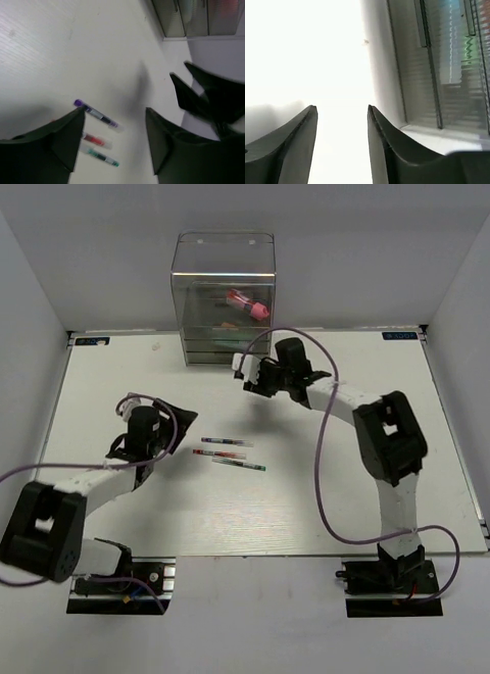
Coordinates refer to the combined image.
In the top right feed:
Question: Relative to where the hand is now, is the box at pixel 445,36 left or right?
Answer: right

Question: How far does the TCP still need to travel forward to reach the level of the box at pixel 445,36?
Answer: about 0.083 m

